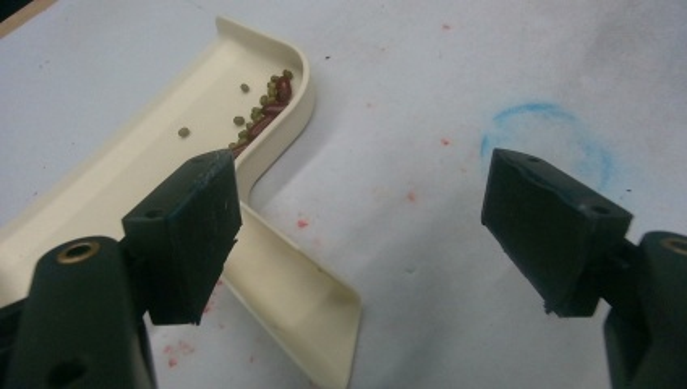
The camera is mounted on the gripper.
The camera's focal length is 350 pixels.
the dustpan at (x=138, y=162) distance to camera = 186 millimetres
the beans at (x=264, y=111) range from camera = 175 millimetres
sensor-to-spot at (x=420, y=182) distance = 142 millimetres
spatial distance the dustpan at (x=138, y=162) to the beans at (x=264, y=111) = 75 millimetres
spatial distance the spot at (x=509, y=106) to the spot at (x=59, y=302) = 159 millimetres
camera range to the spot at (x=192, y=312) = 78 millimetres
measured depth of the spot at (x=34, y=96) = 242 millimetres
